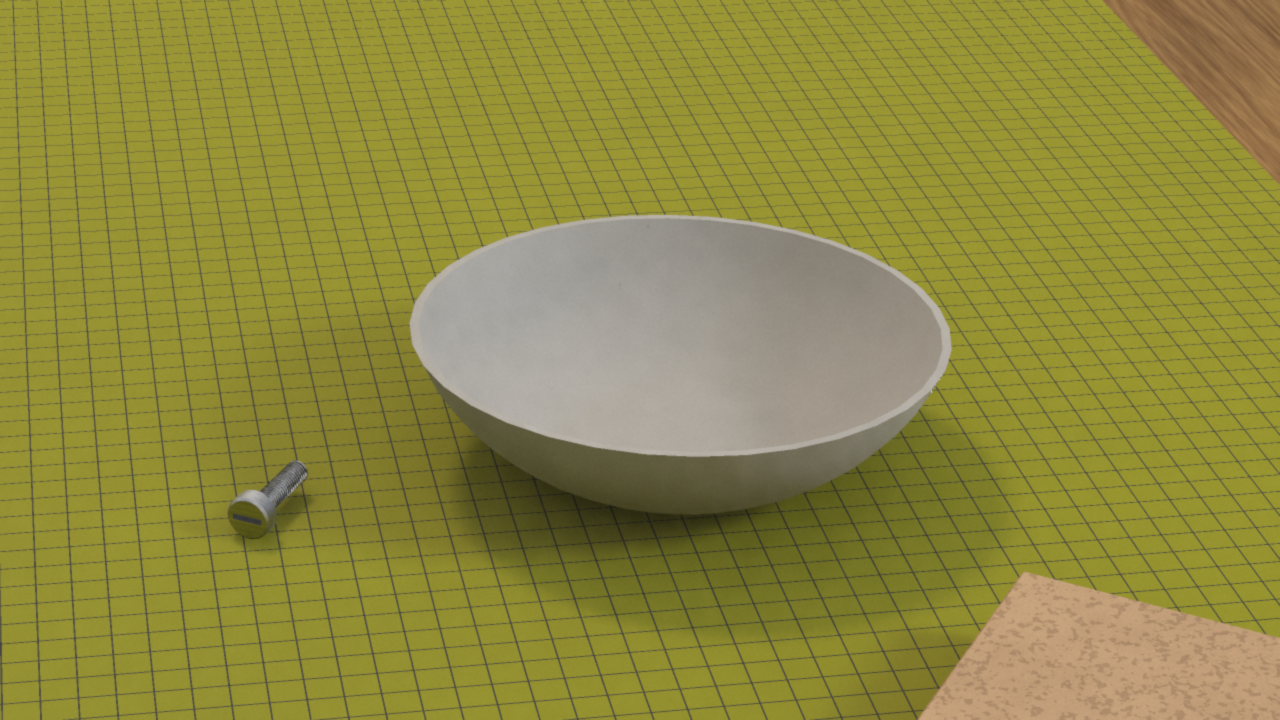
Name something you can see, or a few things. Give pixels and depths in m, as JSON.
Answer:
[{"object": "bolt", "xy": [263, 503], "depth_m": 0.962}]

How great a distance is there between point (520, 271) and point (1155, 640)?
293mm

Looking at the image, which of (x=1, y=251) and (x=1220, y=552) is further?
(x=1, y=251)

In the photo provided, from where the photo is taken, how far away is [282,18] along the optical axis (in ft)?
4.568

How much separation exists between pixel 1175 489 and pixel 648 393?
18.7 cm

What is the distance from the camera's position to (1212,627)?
88.8 centimetres

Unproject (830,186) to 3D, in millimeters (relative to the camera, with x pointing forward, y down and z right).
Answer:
(1237, -72, 79)

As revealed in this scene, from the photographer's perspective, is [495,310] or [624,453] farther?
[495,310]

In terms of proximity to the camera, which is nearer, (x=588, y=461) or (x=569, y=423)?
(x=588, y=461)

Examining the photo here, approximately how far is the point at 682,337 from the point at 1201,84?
8.976 ft

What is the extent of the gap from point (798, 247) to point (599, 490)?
0.163 meters

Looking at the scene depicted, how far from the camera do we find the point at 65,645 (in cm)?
90.8

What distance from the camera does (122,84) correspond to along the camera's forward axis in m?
1.313

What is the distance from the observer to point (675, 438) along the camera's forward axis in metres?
1.029

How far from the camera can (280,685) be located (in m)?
0.892

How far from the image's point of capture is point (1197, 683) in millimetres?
860

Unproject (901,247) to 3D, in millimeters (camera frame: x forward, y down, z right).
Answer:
(1186, -45, 104)

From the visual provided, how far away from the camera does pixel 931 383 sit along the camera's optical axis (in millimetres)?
975
